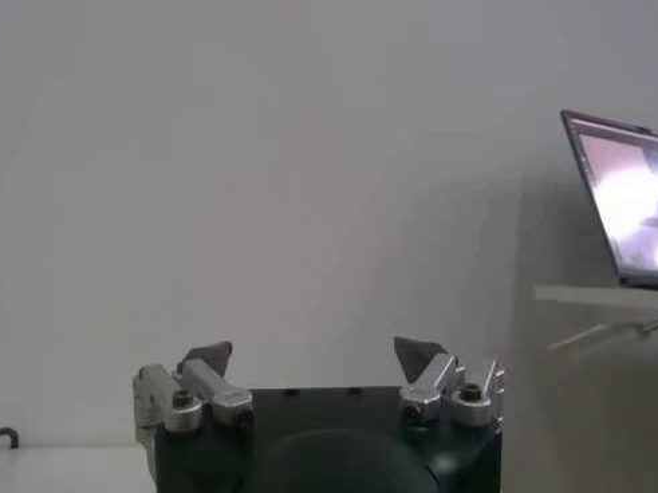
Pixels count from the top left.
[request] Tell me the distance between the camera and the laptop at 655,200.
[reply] around 63.4cm
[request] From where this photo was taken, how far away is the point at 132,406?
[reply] around 49.9cm
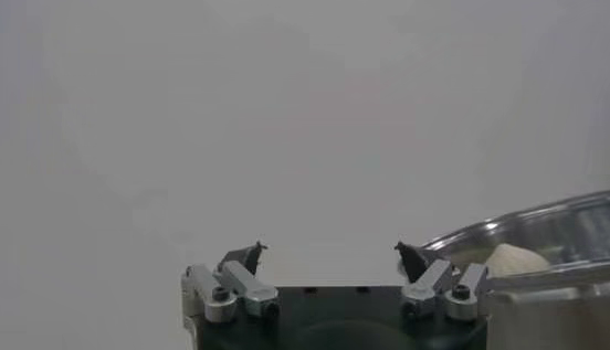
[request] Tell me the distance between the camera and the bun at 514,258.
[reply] around 37.9cm
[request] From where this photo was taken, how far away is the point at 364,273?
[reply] around 64.4cm
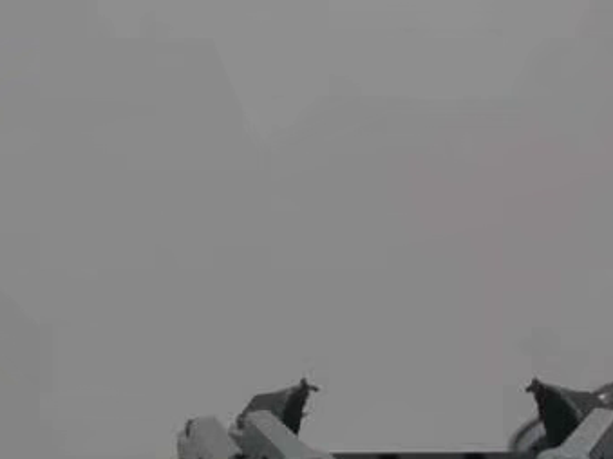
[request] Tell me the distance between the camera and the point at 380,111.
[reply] around 67.0cm
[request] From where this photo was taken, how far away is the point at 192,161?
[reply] around 64.7cm
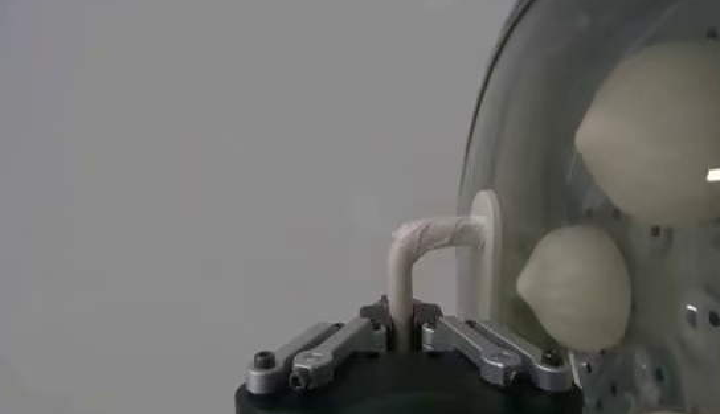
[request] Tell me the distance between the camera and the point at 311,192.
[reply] around 52.9cm
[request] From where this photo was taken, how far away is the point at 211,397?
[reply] around 50.7cm
